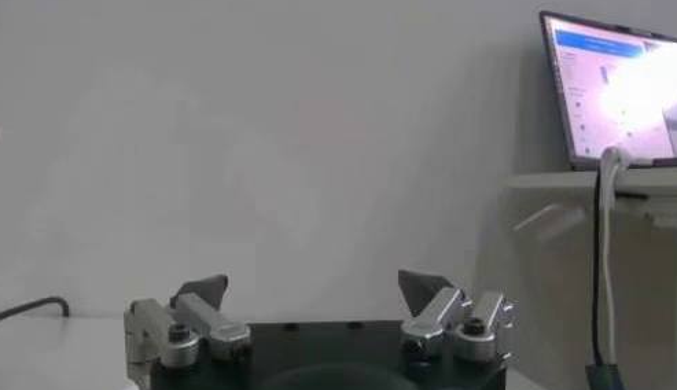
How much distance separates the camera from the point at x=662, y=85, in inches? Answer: 30.1 inches
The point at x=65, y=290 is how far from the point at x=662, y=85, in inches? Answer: 36.8 inches
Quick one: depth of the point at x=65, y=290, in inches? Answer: 20.8 inches
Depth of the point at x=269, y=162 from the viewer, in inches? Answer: 24.1 inches
